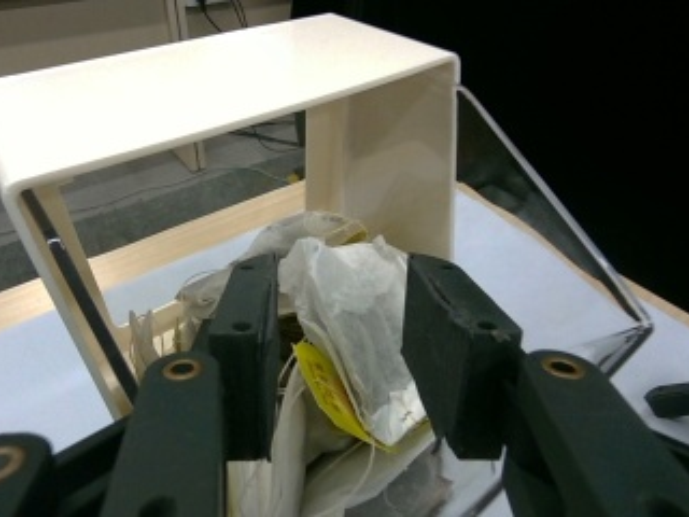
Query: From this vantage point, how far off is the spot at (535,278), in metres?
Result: 0.164 m
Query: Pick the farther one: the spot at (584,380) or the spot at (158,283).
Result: The spot at (158,283)
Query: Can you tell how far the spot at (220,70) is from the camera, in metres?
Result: 0.135 m
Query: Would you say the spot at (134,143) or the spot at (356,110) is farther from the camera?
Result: The spot at (356,110)
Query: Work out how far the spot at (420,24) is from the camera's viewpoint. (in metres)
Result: 1.237 m
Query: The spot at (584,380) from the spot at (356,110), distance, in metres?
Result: 0.155 m
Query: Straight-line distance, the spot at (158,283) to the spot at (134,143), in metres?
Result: 0.344 m
